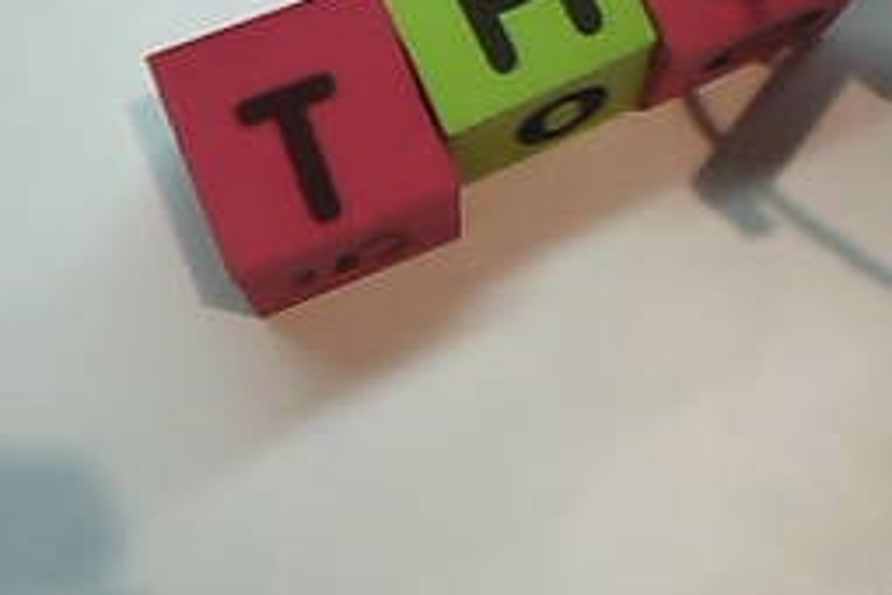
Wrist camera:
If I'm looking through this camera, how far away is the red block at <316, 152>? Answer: That's 0.325 m.
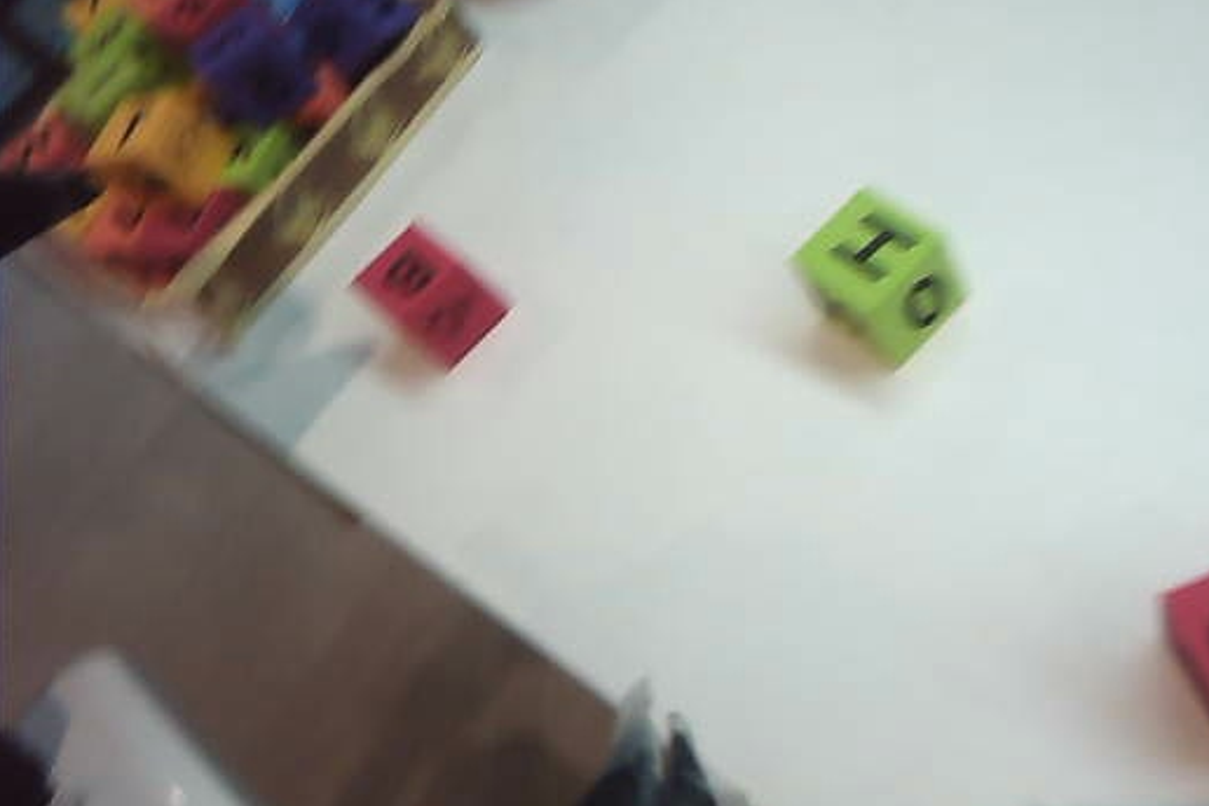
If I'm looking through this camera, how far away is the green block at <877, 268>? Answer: That's 0.454 m.
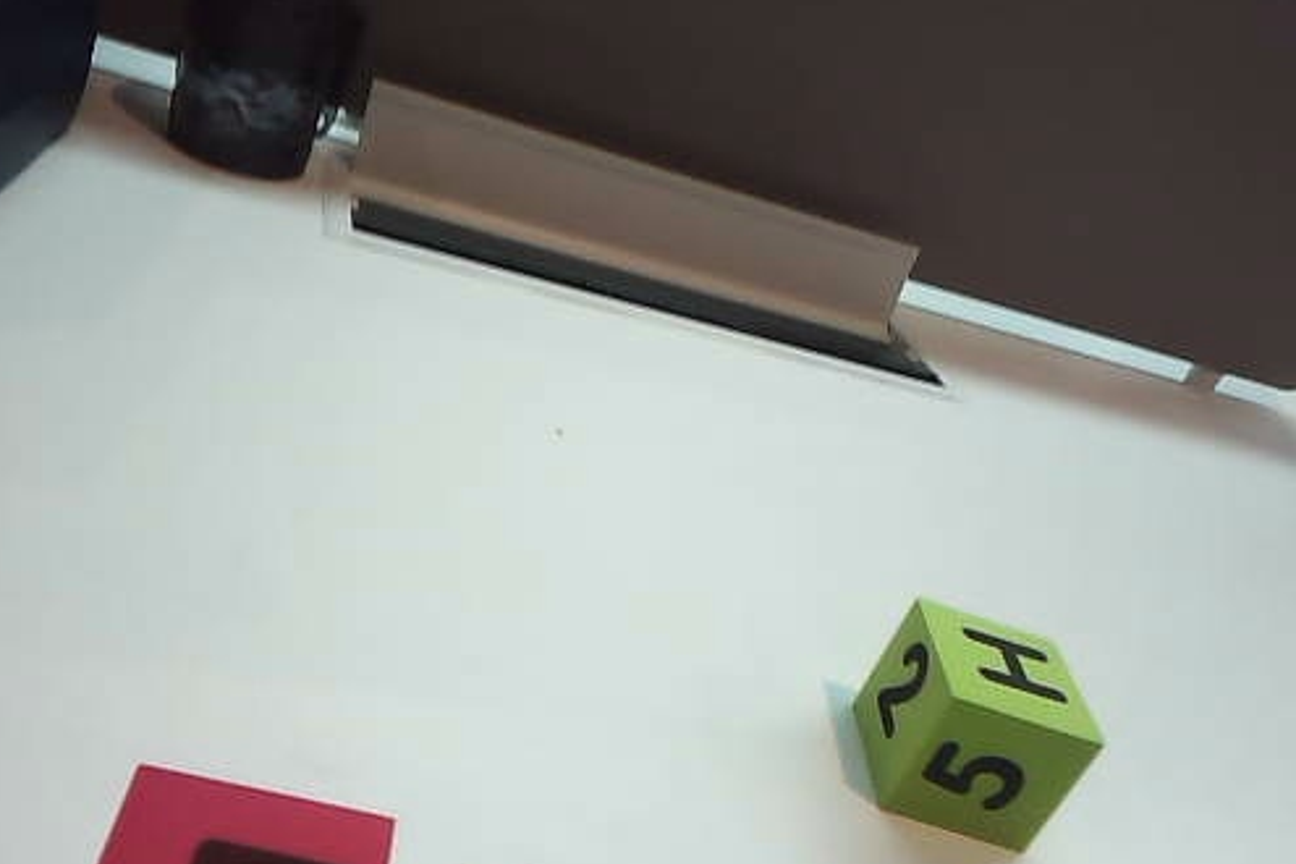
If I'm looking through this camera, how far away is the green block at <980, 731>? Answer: That's 0.357 m.
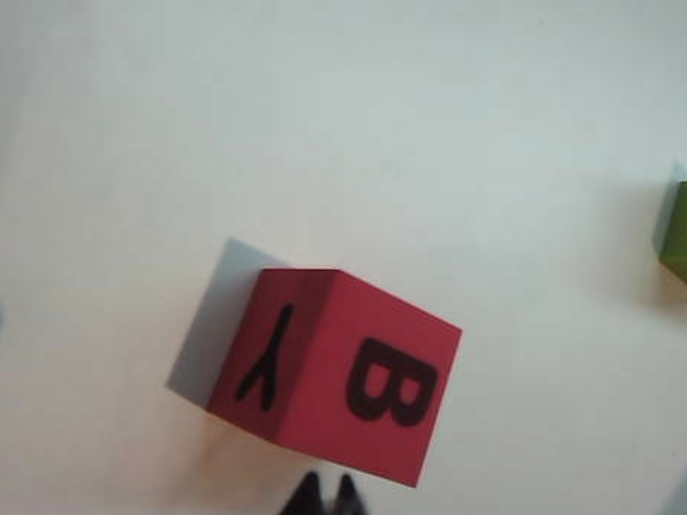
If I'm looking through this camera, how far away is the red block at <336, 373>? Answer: That's 0.188 m.
